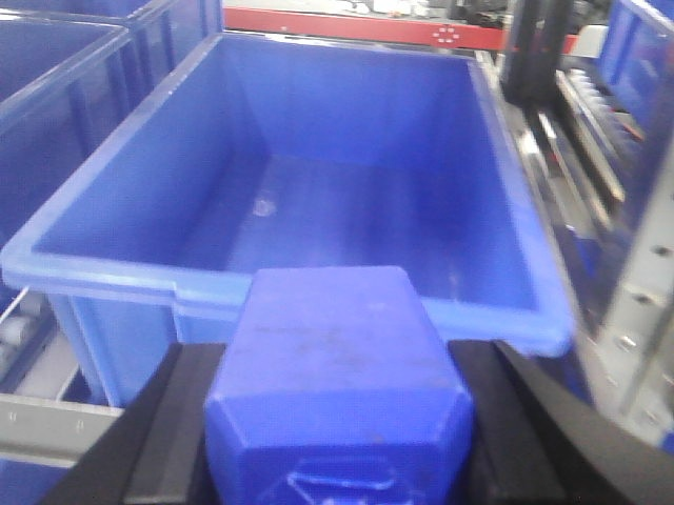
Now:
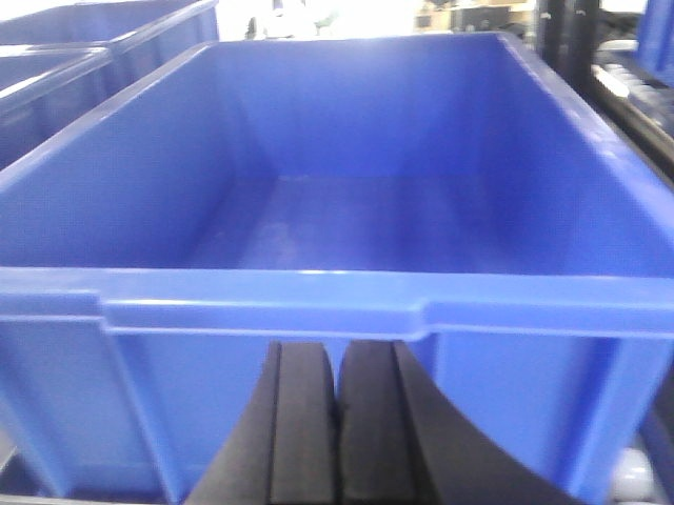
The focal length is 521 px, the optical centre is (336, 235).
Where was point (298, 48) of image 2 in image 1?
[298, 50]
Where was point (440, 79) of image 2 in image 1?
[417, 90]
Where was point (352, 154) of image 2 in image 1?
[336, 143]
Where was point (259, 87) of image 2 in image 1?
[261, 78]
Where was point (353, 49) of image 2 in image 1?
[345, 57]
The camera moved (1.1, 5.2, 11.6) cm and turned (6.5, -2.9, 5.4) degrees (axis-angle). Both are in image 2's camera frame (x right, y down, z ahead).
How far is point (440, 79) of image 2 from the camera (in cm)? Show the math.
Match in image 1: (417, 90)
Lens distortion: small
Corrected for the turn = (417, 90) rotated by (-6.5, 2.9, -5.4) degrees = (431, 143)
Shift in y = 143 - 79 = 64 px
Pixels from centre = 143 - 235 = -92 px
Depth = (focal length · move down - pixels from centre · move ahead) / shift = (521 · 5.2 - (-92) · 11.6) / 64 = (2709.2 - (-1067.2)) / 64 = 3776.4 / 64 = 59.0 cm
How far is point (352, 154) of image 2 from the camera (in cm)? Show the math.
Match in image 1: (336, 143)
Lens distortion: small
Corrected for the turn = (336, 143) rotated by (-6.5, 2.9, -5.4) degrees = (356, 202)
Shift in y = 202 - 154 = 48 px
Pixels from centre = 202 - 235 = -33 px
Depth = (focal length · move down - pixels from centre · move ahead) / shift = (521 · 5.2 - (-33) · 11.6) / 48 = (2709.2 - (-382.8)) / 48 = 3092 / 48 = 64.4 cm
